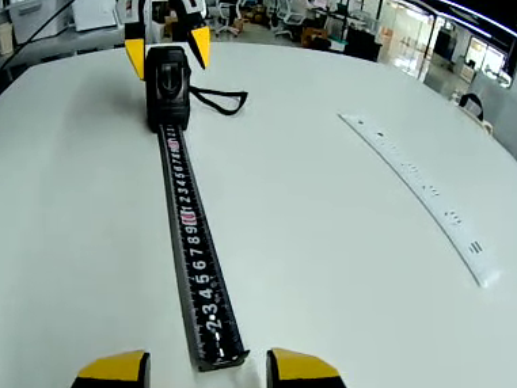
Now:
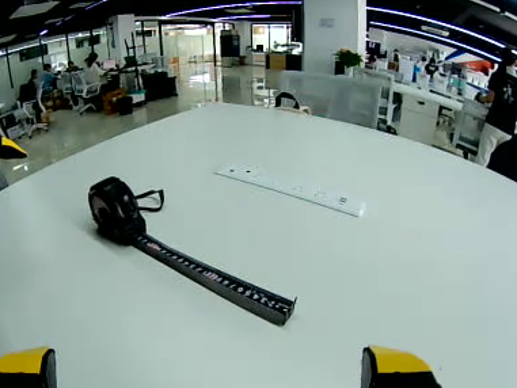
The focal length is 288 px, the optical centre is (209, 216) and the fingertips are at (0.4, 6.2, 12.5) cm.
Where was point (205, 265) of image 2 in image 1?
[199, 201]
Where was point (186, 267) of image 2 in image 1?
[175, 188]
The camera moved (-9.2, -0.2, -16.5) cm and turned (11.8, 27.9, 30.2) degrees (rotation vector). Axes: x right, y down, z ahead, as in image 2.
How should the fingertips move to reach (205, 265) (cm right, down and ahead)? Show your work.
Match in image 1: (199, 201)
Lens distortion: small
Without the rotation = (199, 201) rotated by (-11.8, -27.9, -30.2) degrees = (59, 311)
Parallax in x = 59 − 205 = -146 px
Pixels from centre = 59 − 209 = -150 px
Depth = (focal length × move right − pixels from centre × move ahead) / parallax = (288 × (-9.2) − (-150) × (-16.5)) / (-146) = (-2649.6 − 2475) / (-146) = -5124.6 / (-146) = 35.1 cm
Right of the camera = (x − centre x) × depth / focal length = (205 − 209) × 35.1 / 288 = -0.5 cm
Down from the camera = (y − centre y) × depth / focal length = (265 − 216) × 35.1 / 288 = 6.0 cm
Offset = (right, down, depth) − fingertips = (-0.5, 6.0, 35.1) − (0.4, 6.2, 12.5) = (-0.9, -0.2, 22.6) cm
Would the fingertips close on that exact spot? no
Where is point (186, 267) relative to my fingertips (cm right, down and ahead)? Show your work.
Match in image 1: (175, 188)
Lens distortion: small
Without the rotation = (175, 188) rotated by (-11.8, -27.9, -30.2) degrees = (21, 314)
Parallax in x = 21 − 186 = -165 px
Pixels from centre = 21 − 209 = -188 px
Depth = (focal length × move right − pixels from centre × move ahead) / parallax = (288 × (-9.2) − (-188) × (-16.5)) / (-165) = (-2649.6 − 3102) / (-165) = -5751.6 / (-165) = 34.9 cm
Right of the camera = (x − centre x) × depth / focal length = (186 − 209) × 34.9 / 288 = -2.8 cm
Down from the camera = (y − centre y) × depth / focal length = (267 − 216) × 34.9 / 288 = 6.2 cm
Offset = (right, down, depth) − fingertips = (-2.8, 6.2, 34.9) − (0.4, 6.2, 12.5) = (-3.2, 0.0, 22.4) cm
Would the fingertips close on that exact spot? no
